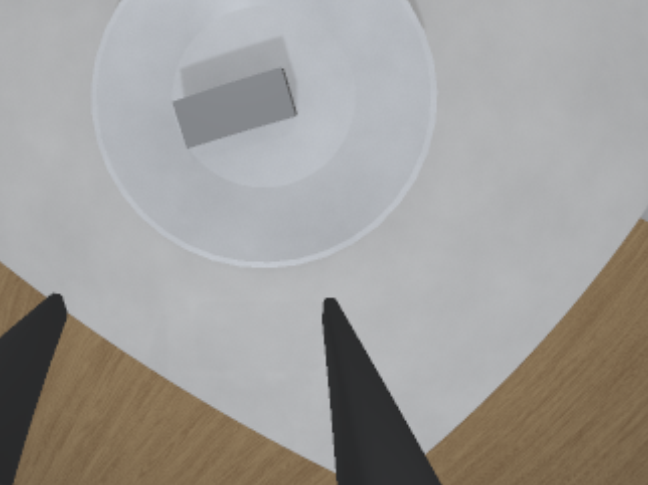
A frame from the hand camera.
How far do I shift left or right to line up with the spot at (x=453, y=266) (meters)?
right: 0.121 meters
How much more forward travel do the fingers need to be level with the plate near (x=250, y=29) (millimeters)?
149 millimeters
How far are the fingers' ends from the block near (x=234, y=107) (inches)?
4.8 inches
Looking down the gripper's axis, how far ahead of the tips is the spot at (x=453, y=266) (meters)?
0.117 meters
